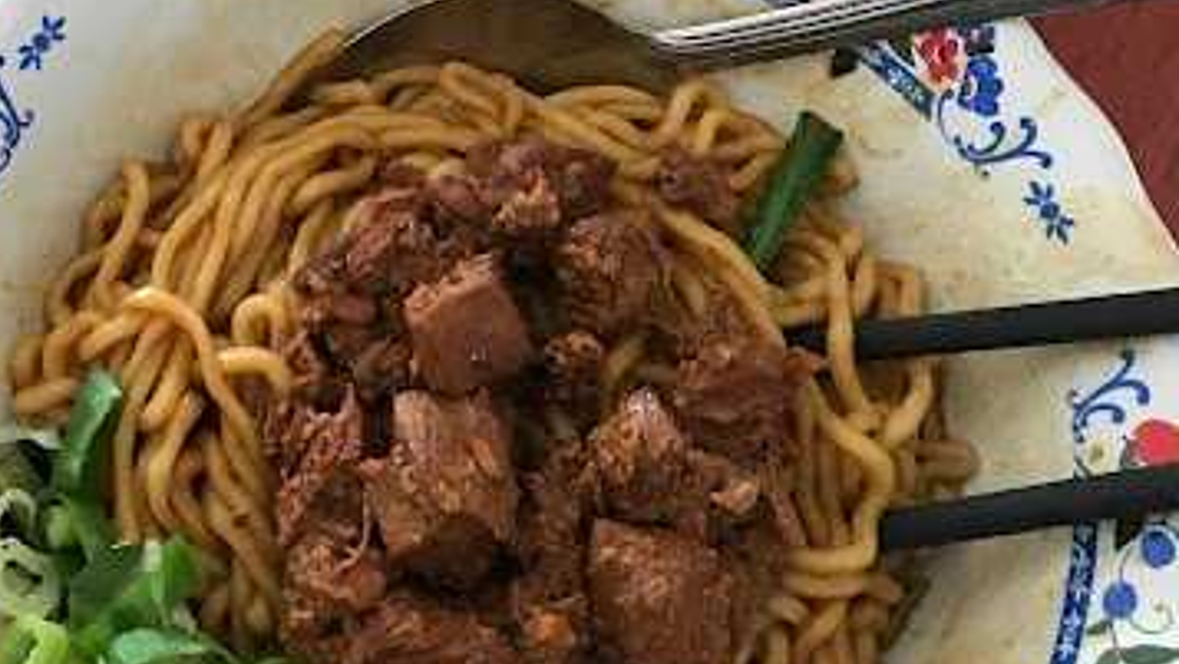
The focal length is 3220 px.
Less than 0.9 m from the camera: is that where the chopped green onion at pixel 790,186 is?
Yep.
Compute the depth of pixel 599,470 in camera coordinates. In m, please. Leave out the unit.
0.475
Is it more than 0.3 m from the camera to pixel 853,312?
Yep.
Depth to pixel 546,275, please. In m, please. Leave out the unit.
0.495
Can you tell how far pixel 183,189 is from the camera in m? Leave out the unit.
0.515
